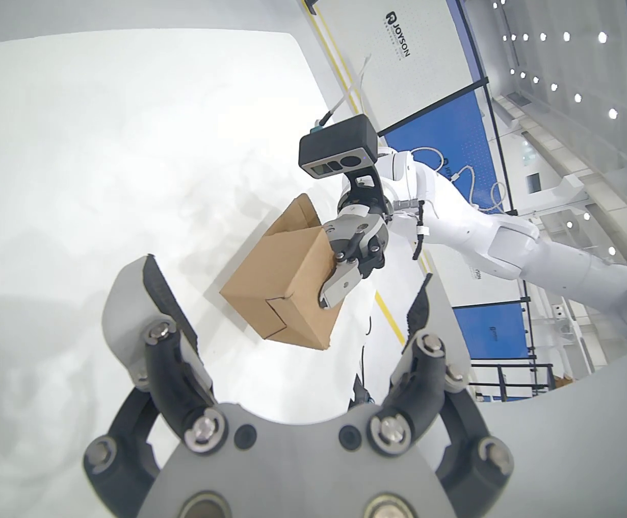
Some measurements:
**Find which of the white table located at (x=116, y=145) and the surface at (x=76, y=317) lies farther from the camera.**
the white table located at (x=116, y=145)

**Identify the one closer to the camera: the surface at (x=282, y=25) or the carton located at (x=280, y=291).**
the carton located at (x=280, y=291)

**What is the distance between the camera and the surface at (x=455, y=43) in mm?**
about 2134 millimeters

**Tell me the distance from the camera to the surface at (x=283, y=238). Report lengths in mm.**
about 240 millimeters

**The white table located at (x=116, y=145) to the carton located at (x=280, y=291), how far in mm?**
about 193 millimeters

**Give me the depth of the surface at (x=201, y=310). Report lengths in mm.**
about 237 millimeters

